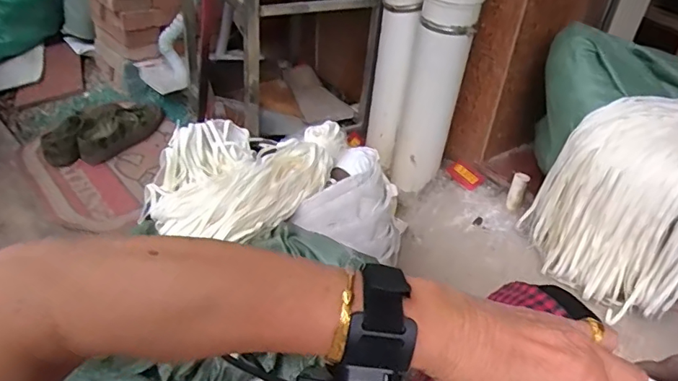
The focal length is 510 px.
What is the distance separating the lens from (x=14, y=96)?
151.8cm

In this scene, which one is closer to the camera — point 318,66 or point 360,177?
point 360,177

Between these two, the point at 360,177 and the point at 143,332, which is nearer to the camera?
the point at 143,332

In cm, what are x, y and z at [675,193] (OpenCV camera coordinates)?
(50.7, 0.5, 77.1)

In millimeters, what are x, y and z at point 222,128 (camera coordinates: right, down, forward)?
(-192, -103, 843)

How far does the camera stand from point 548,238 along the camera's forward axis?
0.956m

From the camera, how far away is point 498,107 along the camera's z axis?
1.095 metres

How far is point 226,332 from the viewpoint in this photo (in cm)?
25.5

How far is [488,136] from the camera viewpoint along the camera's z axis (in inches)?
44.81

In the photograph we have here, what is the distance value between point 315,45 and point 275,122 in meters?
0.460

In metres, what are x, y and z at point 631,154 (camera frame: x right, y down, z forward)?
(0.460, -0.057, 0.804)

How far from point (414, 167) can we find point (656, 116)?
0.480m

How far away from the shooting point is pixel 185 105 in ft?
4.663

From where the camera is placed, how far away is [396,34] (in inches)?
43.40

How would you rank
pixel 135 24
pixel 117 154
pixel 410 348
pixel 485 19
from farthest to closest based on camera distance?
pixel 135 24, pixel 117 154, pixel 485 19, pixel 410 348

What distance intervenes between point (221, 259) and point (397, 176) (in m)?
0.962

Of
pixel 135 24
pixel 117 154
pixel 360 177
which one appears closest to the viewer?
pixel 360 177

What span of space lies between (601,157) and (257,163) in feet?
1.837

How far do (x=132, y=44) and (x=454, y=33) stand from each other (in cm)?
95.5

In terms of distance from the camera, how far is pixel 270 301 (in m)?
0.258

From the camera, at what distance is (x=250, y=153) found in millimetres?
849

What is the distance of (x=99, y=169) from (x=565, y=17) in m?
1.105

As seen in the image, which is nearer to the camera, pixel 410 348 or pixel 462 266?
pixel 410 348
